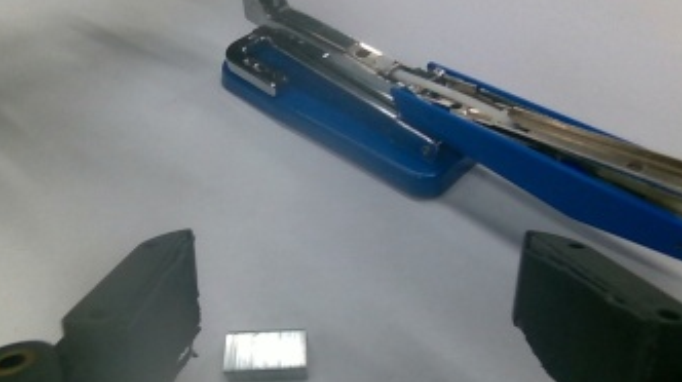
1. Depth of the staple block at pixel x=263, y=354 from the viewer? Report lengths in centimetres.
13.0
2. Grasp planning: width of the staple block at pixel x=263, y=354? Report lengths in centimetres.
1.4
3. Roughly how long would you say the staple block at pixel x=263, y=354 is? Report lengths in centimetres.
2.4
